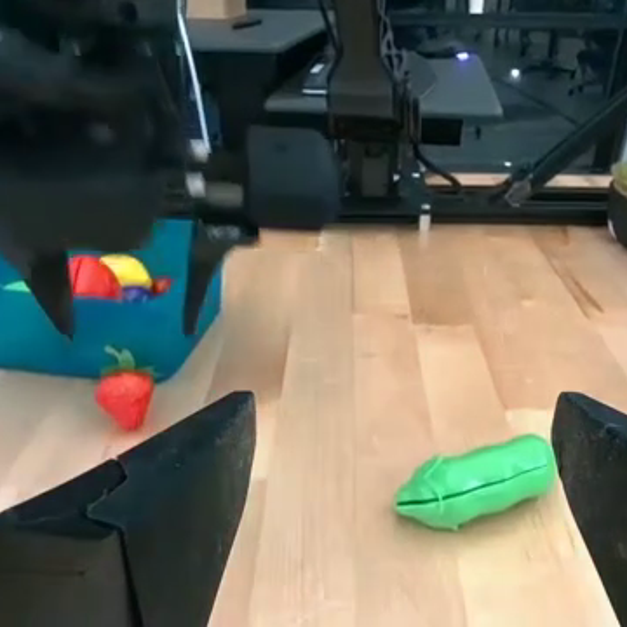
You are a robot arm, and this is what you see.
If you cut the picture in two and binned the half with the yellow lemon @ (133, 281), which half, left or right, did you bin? left
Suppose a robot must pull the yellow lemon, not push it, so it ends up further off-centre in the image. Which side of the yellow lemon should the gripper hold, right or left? left
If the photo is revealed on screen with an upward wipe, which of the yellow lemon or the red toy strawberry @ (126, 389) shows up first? the red toy strawberry
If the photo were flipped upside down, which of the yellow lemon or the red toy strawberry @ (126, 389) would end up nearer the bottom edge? the yellow lemon
